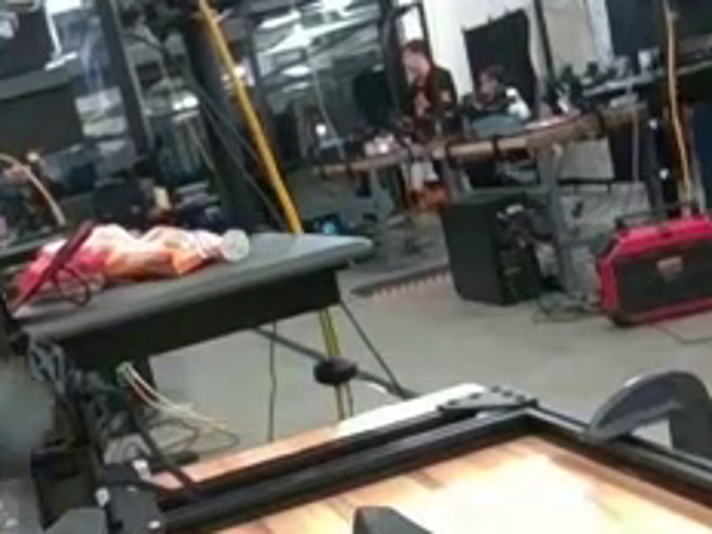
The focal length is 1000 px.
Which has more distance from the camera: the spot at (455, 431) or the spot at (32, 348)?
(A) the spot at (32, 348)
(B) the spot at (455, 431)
B
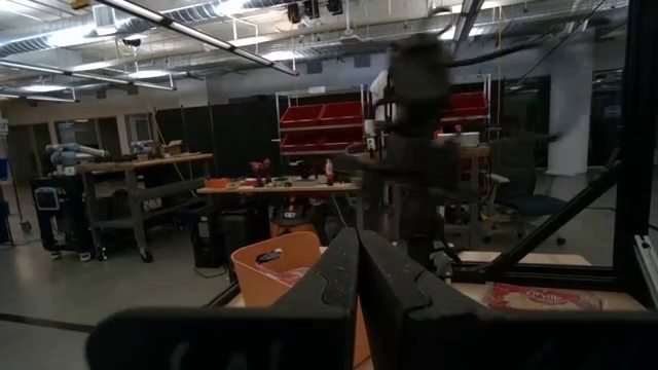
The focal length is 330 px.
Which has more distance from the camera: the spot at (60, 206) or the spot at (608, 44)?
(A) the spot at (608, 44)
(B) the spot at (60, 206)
A
